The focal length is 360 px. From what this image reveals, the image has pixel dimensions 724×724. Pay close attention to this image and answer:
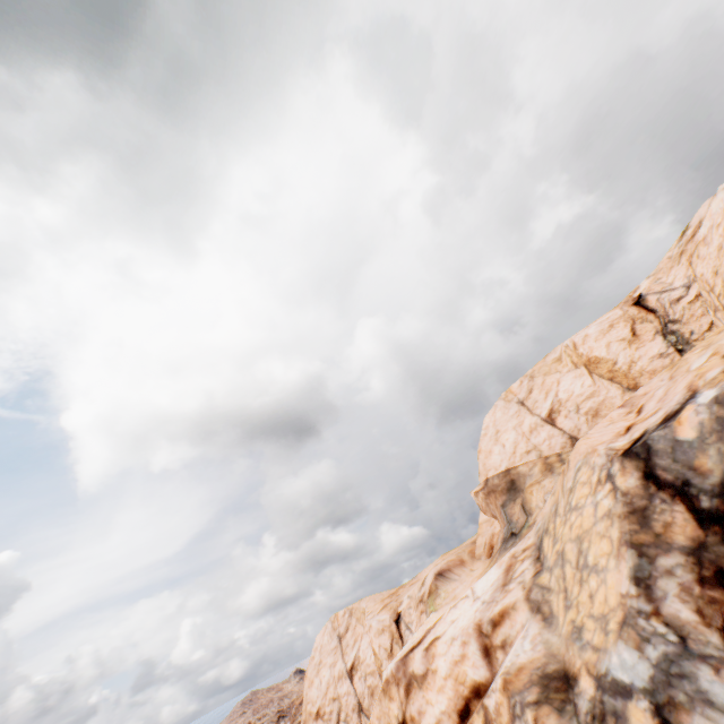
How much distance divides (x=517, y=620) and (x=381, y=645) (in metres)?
31.6

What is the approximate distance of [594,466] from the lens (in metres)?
13.5

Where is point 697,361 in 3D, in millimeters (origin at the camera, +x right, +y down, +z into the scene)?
(13073, -22, 14109)

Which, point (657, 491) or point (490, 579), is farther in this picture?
point (490, 579)

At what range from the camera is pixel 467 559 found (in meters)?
35.7

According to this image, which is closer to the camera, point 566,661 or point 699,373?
point 566,661

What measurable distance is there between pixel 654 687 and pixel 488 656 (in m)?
7.12

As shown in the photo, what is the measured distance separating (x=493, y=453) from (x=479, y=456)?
7.15 ft

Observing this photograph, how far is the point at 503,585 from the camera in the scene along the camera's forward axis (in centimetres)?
1571

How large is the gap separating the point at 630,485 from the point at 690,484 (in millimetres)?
1469

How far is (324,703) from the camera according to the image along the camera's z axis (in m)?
44.6

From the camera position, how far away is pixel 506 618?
47.1 feet

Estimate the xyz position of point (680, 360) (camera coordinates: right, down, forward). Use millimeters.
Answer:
(13834, -74, 15727)

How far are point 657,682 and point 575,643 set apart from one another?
3.06 meters

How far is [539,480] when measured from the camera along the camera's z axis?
29.2 m

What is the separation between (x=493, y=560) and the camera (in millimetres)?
31141

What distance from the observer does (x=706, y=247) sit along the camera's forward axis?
1766cm

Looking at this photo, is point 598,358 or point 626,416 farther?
point 598,358

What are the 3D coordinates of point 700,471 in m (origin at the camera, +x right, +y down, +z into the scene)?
(9.92, 3.20, 10.60)

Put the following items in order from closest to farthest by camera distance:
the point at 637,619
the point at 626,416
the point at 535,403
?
the point at 637,619 → the point at 626,416 → the point at 535,403

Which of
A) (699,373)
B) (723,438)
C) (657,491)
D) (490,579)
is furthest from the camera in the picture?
(490,579)

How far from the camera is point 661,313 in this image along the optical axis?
2588 centimetres

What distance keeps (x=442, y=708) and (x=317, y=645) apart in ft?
148
